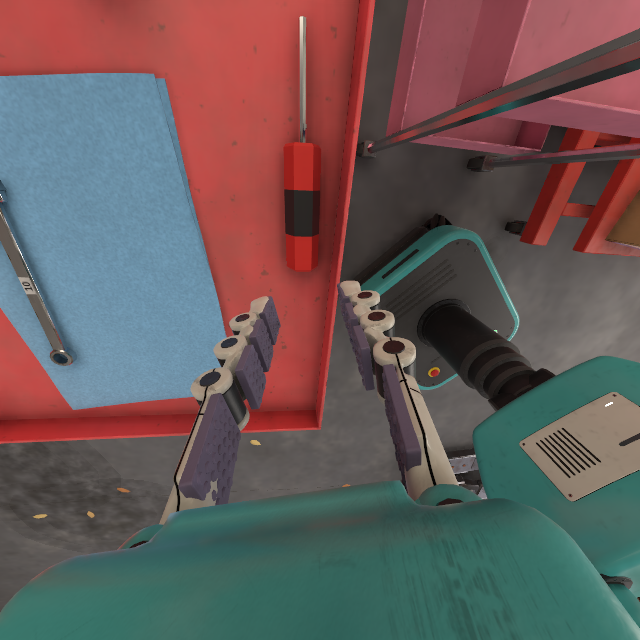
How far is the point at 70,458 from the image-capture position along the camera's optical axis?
4.382 feet

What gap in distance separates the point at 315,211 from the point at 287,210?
0.024 meters

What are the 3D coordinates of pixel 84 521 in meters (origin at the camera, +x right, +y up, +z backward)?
(-1.451, -1.241, -1.596)

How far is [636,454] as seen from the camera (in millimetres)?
377

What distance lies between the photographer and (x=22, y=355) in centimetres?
27.3

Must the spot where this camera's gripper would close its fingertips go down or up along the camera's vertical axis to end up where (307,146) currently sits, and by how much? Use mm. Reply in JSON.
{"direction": "up", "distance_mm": 130}

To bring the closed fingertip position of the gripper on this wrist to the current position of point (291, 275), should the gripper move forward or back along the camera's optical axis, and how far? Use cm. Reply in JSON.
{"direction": "forward", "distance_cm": 11.8}

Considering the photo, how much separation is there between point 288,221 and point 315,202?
2.8cm

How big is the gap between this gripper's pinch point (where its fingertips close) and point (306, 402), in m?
0.234

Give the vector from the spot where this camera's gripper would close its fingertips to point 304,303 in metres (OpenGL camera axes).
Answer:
(-0.010, 0.018, -0.134)

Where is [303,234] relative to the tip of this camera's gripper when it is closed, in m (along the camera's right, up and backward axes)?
(-0.007, 0.074, -0.075)

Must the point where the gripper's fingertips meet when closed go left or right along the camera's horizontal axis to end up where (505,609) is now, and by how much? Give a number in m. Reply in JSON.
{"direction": "right", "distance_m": 0.027}

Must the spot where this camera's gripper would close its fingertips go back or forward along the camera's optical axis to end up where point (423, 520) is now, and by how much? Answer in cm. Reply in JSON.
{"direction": "back", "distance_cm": 11.3}

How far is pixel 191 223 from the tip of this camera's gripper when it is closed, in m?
0.159

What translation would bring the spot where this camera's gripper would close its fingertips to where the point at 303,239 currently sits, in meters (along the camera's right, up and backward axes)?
(-0.007, 0.070, -0.077)

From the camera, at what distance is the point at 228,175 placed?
8.64 inches

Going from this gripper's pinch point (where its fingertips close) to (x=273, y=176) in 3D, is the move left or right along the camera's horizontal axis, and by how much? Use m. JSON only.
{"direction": "left", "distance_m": 0.033}

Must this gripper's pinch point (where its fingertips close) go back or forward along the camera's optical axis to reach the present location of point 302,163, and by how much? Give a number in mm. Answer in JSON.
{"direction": "forward", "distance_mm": 50}

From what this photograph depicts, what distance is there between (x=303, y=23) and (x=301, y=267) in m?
0.162

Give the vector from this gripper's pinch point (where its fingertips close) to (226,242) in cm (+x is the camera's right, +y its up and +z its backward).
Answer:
(-8.1, 7.3, -9.5)
